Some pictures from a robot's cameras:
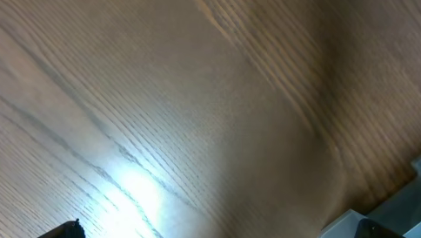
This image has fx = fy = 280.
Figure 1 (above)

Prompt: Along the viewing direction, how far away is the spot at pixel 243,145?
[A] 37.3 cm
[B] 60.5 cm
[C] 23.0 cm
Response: A

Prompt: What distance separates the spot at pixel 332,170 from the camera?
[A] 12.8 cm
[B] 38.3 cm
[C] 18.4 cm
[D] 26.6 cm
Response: B

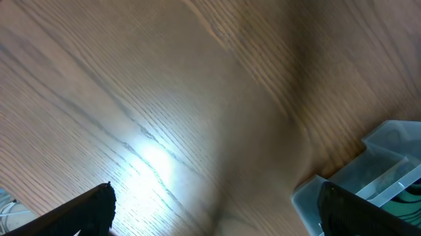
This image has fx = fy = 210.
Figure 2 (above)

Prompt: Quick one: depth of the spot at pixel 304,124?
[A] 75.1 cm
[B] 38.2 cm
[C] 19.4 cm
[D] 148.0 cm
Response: B

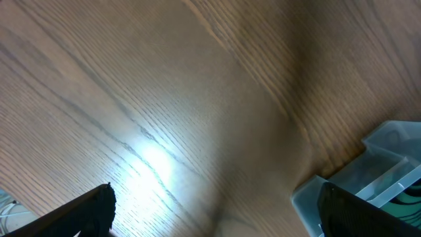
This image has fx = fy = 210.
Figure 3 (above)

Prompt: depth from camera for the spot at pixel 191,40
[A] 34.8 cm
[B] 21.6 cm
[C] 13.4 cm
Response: A

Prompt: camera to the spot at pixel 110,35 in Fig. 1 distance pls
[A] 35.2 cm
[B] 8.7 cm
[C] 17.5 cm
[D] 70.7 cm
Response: A

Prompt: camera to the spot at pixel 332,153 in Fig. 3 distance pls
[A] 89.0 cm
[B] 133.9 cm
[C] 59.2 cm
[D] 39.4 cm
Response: D

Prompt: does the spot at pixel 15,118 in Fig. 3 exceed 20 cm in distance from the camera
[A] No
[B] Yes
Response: B

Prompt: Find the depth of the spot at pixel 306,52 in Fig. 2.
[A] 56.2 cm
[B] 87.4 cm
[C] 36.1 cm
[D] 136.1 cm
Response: C

